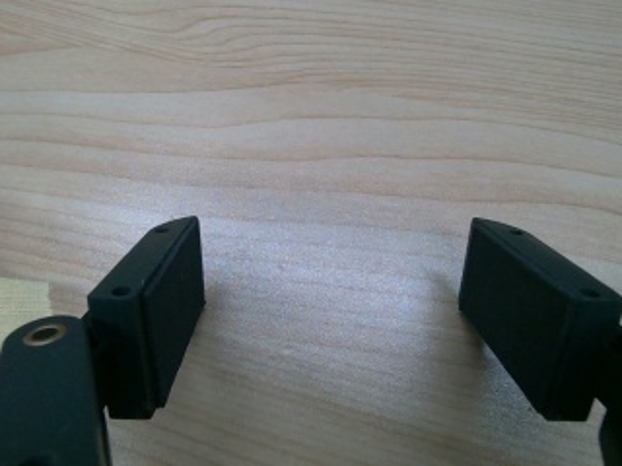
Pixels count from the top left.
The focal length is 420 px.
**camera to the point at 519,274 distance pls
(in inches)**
That's 2.9 inches.

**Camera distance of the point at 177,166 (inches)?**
Close to 4.9 inches.

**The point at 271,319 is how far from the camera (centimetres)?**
It's about 10.2 centimetres away.

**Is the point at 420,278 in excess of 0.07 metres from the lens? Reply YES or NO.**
YES

